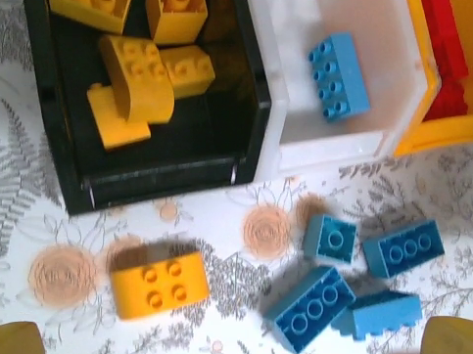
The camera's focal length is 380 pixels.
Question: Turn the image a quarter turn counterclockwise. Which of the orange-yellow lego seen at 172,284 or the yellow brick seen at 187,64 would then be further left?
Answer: The yellow brick.

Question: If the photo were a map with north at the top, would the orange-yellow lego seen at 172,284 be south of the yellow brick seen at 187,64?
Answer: Yes.

